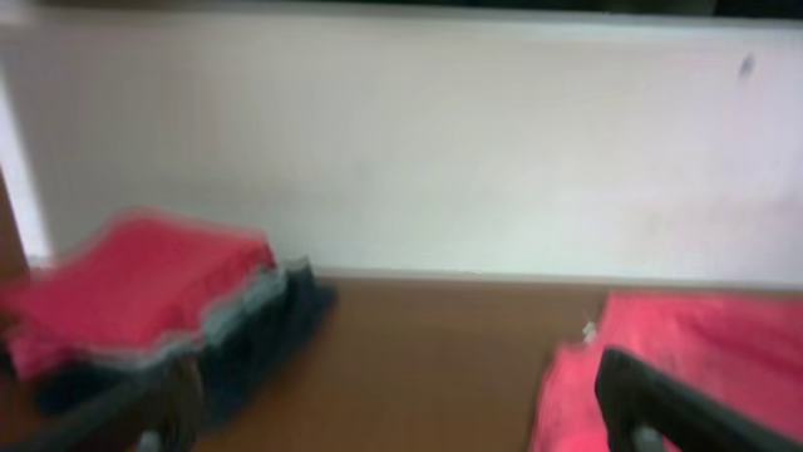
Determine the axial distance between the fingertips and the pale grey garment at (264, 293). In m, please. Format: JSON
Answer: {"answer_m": 0.326}
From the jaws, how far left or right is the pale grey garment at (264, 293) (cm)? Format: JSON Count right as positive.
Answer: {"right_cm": -16.5}
